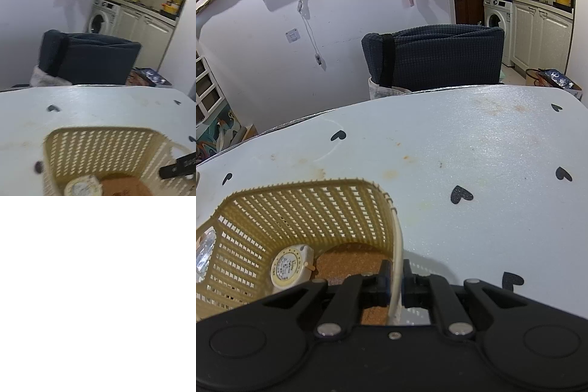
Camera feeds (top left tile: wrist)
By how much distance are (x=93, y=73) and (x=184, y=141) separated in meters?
0.406

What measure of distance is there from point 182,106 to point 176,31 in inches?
56.97

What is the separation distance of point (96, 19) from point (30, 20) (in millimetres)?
2075

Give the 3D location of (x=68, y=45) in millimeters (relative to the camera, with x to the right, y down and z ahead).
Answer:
(-90, -168, 701)

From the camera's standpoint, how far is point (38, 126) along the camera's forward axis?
0.421 meters

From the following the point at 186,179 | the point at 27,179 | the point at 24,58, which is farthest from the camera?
the point at 24,58

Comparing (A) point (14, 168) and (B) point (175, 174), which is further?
(A) point (14, 168)

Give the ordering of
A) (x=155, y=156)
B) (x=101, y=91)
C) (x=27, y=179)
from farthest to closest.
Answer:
(x=101, y=91), (x=155, y=156), (x=27, y=179)

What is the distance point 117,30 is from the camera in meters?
2.659

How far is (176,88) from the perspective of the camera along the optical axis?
195.3cm

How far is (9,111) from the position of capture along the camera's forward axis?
0.439 m

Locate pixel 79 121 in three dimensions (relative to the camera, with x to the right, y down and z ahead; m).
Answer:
(-0.038, 0.049, 0.470)

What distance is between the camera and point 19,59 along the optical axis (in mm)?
1089

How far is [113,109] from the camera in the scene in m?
0.550

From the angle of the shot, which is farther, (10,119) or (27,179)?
(10,119)

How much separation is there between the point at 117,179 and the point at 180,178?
0.105 metres

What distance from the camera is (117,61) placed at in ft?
2.704

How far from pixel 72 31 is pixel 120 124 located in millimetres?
799

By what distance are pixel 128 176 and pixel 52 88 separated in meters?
0.301

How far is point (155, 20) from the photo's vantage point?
2.146m

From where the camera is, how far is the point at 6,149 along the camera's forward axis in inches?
13.69

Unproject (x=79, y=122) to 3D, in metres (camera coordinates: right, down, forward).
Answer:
(-0.038, 0.050, 0.468)

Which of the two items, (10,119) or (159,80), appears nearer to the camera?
(10,119)
